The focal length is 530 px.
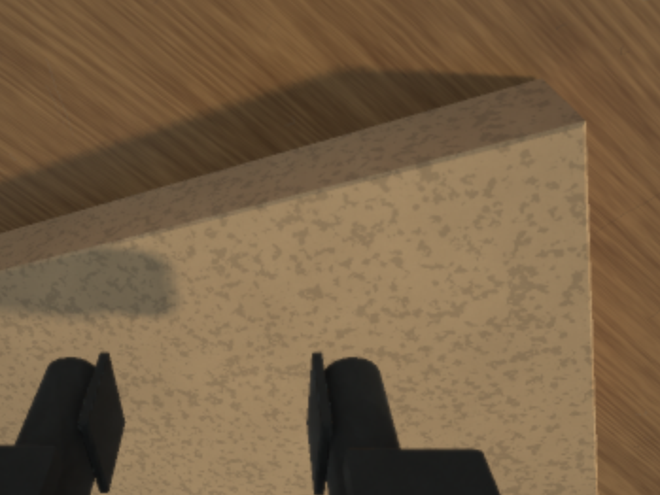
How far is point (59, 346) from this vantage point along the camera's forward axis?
160mm

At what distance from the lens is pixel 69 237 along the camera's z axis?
150 mm

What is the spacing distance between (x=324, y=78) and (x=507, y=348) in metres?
0.089

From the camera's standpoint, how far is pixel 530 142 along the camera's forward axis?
122mm

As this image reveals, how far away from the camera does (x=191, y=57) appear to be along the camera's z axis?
14.1 centimetres

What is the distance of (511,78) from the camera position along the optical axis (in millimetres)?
146

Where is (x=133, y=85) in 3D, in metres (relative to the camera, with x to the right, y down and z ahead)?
(-0.057, -0.047, 0.145)

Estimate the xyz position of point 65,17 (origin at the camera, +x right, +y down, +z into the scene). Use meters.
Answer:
(-0.072, -0.063, 0.134)

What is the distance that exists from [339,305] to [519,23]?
82 millimetres

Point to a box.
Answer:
(265, 286)

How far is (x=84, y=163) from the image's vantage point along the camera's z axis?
0.518ft

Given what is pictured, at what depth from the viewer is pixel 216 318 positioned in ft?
0.497

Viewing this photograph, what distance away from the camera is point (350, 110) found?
15.0 cm
